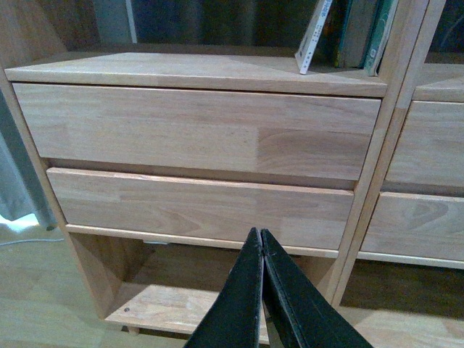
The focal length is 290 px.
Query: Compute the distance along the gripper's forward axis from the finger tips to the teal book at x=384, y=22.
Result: ~362 mm.
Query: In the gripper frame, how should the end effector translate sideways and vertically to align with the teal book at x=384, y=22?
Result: Right by 198 mm, up by 58 mm.
